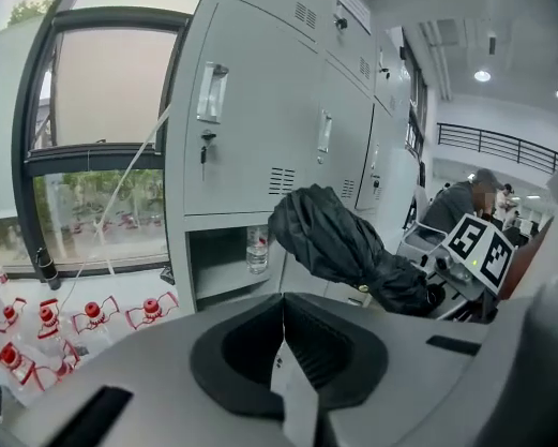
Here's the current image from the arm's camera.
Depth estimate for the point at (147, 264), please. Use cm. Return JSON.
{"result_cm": 87.6}
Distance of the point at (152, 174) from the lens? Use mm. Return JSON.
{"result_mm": 764}
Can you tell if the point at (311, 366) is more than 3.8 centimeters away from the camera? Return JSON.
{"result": true}
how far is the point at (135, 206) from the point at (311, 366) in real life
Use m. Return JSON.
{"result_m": 1.141}
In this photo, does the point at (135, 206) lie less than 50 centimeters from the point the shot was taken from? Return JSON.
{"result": false}
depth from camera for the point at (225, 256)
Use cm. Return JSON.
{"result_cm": 59.3}
